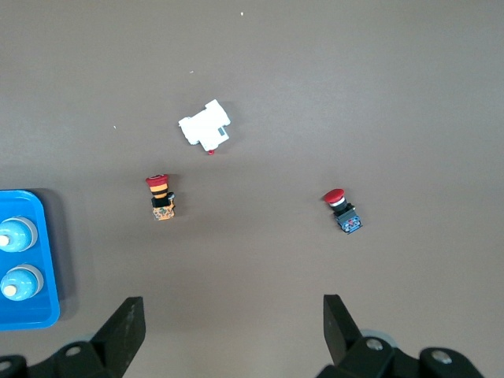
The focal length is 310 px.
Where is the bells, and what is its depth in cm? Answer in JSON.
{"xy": [16, 234], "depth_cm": 52.9}
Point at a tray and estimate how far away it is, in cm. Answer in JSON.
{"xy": [32, 316], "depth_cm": 57.5}
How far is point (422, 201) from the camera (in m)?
0.568
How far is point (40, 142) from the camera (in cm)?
53.8
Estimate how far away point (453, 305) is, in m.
0.606
